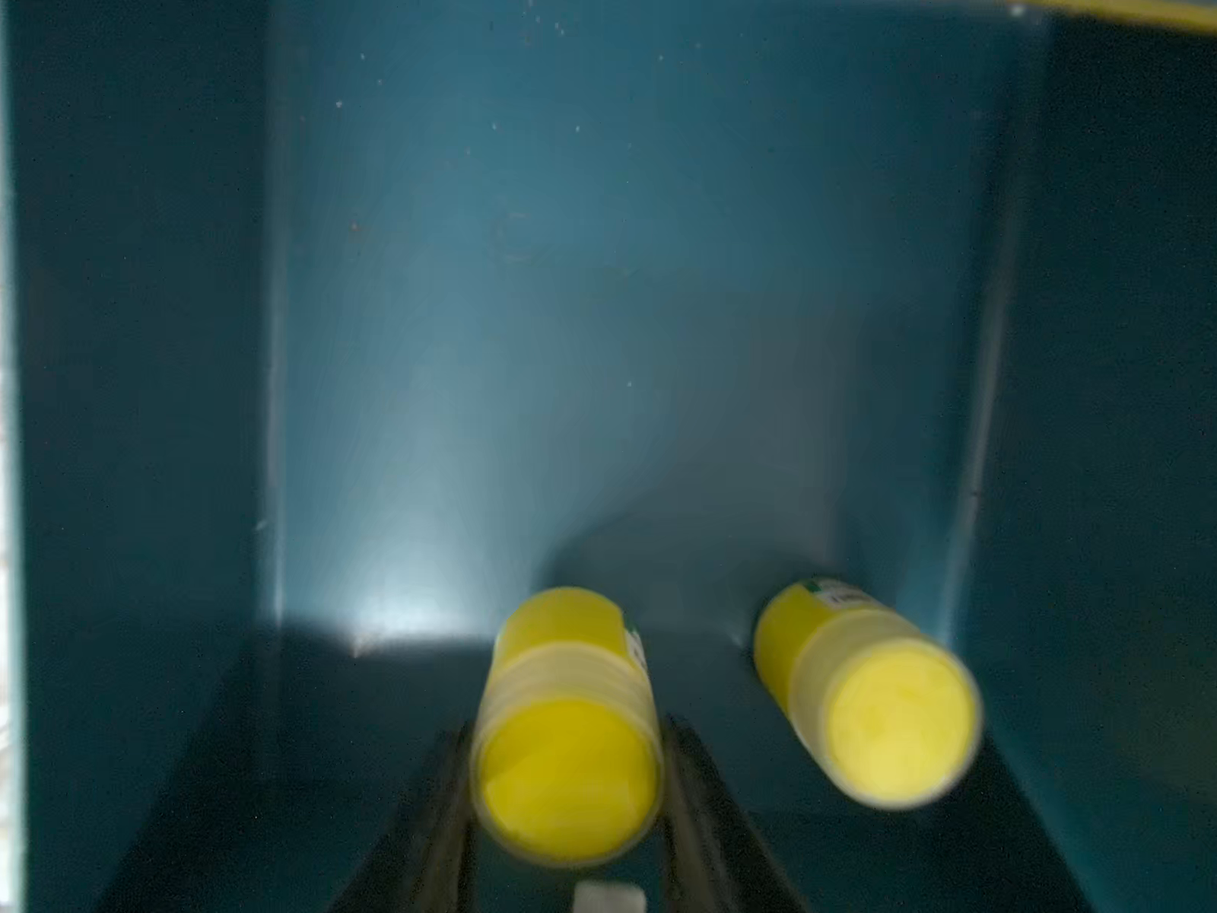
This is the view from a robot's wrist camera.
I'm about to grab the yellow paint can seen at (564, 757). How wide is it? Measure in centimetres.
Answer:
~2.9 centimetres
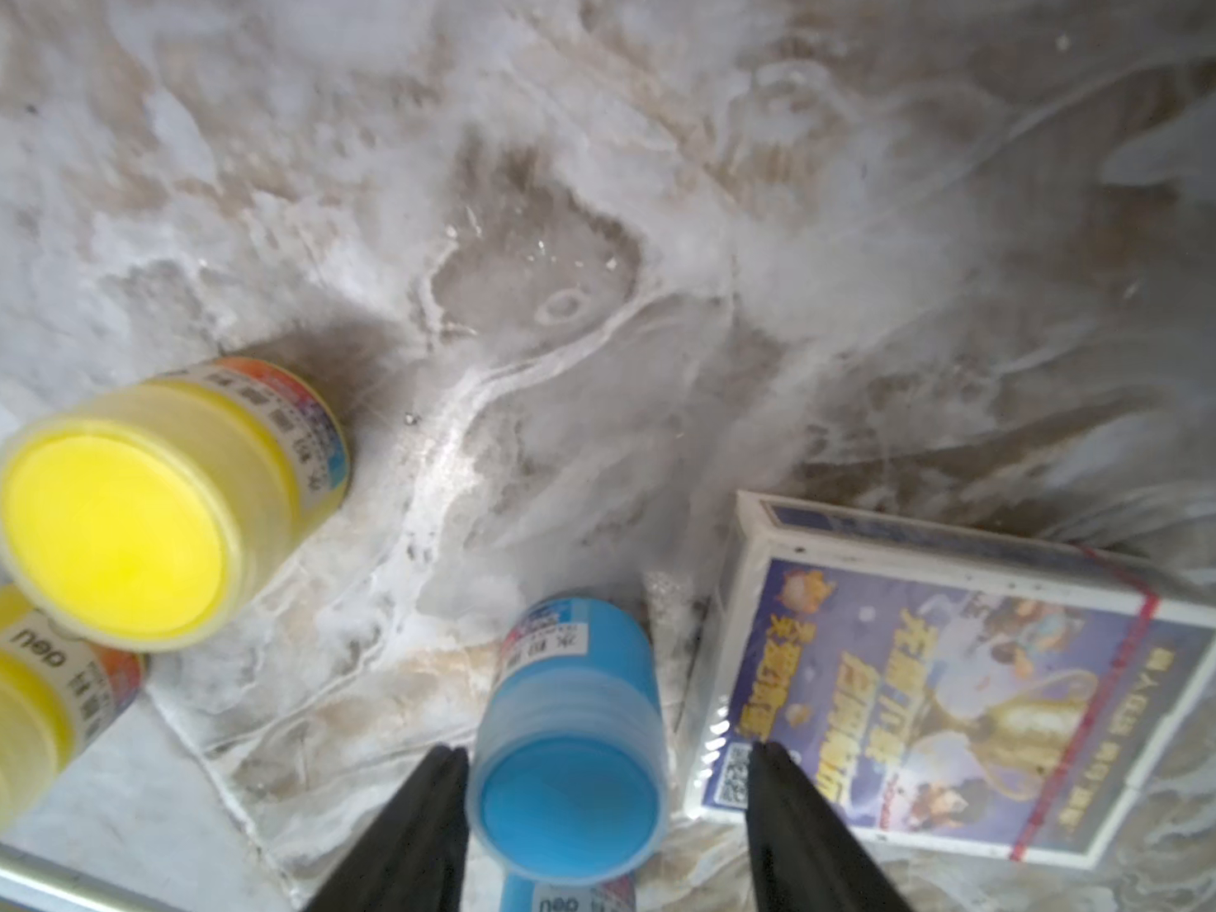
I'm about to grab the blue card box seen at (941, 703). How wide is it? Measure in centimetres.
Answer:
~6.2 centimetres
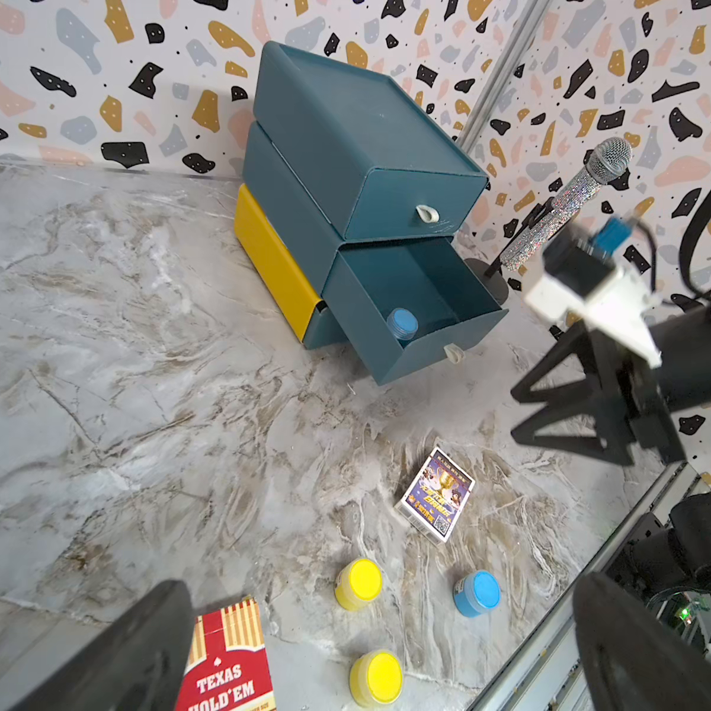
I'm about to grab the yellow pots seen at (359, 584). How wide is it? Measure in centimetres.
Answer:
~4.4 centimetres
